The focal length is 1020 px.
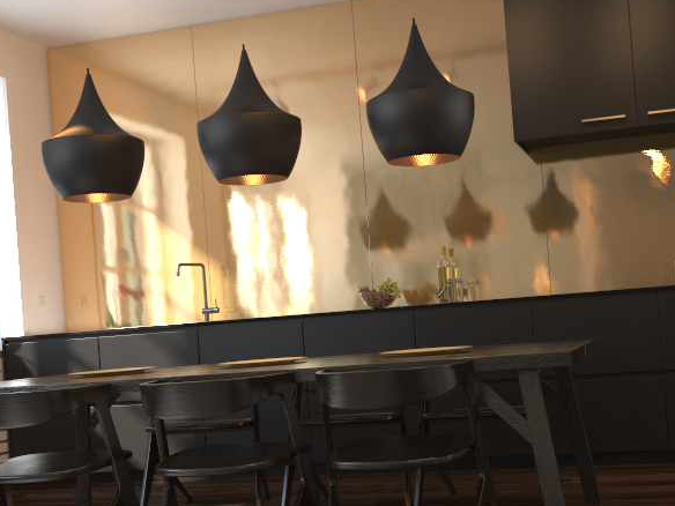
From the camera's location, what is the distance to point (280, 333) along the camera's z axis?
18.5 ft

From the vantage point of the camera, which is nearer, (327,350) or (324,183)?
(327,350)

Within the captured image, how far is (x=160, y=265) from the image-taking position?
6.67m

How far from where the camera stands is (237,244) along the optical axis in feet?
21.3

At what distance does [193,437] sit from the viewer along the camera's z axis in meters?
5.77

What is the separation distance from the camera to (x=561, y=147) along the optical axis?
19.3ft

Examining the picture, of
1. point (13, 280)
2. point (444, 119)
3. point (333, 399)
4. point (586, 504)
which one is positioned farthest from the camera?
point (13, 280)

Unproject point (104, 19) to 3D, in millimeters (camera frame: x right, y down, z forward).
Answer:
(-1417, -1424, 6440)

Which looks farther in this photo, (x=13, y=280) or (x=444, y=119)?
(x=13, y=280)

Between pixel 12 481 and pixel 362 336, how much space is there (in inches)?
94.2

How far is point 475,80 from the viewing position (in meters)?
6.06

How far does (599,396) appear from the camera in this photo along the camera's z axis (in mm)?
5069

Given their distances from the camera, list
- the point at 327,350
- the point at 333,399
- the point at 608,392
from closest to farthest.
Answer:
the point at 333,399, the point at 608,392, the point at 327,350

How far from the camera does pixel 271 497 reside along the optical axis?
4953mm

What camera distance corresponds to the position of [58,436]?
6040 millimetres

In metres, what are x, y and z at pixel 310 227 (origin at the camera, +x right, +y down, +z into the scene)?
(-0.16, -0.16, 6.35)

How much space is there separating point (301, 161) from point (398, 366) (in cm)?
327

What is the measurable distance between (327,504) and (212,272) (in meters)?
2.30

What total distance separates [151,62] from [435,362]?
13.5 feet

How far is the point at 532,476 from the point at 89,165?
254cm

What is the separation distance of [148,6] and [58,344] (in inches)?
81.7

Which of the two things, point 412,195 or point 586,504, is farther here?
point 412,195

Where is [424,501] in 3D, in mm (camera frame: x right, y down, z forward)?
(387, 1107, 4474)
